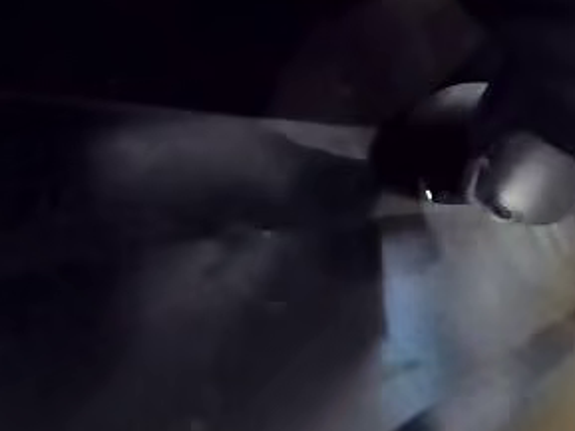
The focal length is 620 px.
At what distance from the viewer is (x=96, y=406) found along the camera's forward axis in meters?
0.08

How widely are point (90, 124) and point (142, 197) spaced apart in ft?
0.06

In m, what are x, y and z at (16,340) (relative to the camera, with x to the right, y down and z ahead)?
(-0.035, 0.016, 0.080)

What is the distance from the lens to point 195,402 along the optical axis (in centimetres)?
8.9

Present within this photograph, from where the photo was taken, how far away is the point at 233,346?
0.10m

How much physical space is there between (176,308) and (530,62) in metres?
0.06

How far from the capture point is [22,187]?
9.6 cm

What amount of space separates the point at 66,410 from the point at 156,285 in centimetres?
2.6

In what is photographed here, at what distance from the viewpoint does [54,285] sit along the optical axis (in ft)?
0.29

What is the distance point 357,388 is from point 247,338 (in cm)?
2.2

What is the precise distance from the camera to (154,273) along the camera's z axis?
0.10 metres

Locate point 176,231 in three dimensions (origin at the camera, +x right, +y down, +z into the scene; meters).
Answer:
(-0.020, 0.003, 0.109)

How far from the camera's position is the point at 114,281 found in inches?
3.73

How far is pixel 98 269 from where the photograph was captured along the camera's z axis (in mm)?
95

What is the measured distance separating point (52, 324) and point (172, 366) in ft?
0.06

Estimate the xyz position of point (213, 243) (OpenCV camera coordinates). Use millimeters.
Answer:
(-13, 5, 113)

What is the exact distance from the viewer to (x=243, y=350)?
0.330ft
